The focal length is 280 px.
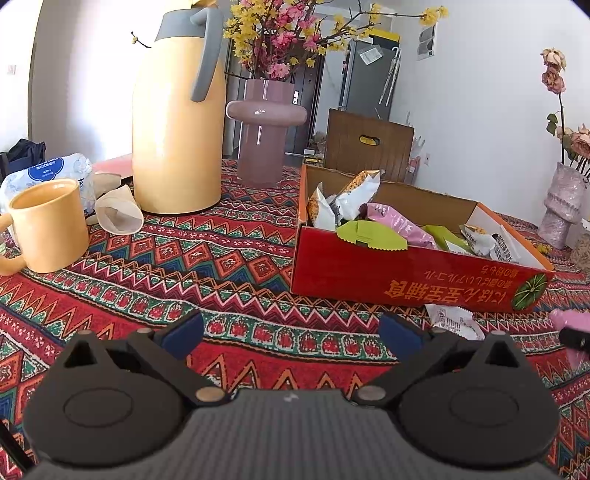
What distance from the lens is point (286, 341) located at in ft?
0.649

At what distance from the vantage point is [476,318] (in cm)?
24.1

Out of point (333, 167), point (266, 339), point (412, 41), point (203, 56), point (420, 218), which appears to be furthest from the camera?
point (412, 41)

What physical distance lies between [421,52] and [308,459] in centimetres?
267.4

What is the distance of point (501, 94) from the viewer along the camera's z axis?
35.36 inches

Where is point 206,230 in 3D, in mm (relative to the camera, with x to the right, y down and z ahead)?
(-104, -19, 325)

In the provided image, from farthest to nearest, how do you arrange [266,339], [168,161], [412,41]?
1. [412,41]
2. [168,161]
3. [266,339]

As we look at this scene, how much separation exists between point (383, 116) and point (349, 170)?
2.033 m

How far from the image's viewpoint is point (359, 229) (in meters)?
0.212

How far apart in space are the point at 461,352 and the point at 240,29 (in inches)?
18.89

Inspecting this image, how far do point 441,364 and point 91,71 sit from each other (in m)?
3.627

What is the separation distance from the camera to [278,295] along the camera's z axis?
0.800ft

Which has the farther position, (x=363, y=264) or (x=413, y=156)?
(x=413, y=156)

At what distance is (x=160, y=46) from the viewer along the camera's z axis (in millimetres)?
254

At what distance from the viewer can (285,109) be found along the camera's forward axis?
1.426 ft

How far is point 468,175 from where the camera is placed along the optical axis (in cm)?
124.8

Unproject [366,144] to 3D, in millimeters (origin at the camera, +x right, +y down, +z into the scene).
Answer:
(329, -447, 1129)

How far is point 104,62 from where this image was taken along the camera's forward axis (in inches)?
77.79

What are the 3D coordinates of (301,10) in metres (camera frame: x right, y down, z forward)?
(0.013, -0.328, 0.280)

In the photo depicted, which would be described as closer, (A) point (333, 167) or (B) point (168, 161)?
(B) point (168, 161)

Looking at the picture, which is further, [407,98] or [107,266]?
[407,98]

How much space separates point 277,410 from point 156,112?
0.349 m

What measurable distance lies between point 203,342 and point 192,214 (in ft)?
0.742
